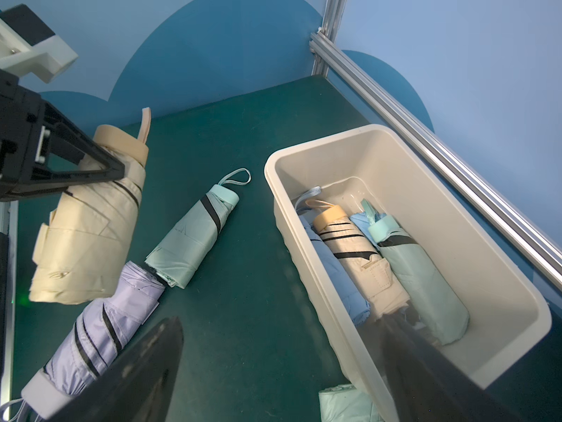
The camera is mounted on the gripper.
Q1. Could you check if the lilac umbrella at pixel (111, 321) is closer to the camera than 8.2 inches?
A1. Nope.

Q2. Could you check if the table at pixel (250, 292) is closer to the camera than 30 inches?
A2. Yep.

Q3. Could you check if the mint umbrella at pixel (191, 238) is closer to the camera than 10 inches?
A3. Nope.

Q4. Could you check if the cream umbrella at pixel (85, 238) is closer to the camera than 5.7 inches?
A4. Nope.

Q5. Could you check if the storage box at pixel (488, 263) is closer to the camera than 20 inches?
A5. Yep.

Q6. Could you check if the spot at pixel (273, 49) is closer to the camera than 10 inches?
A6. Nope.

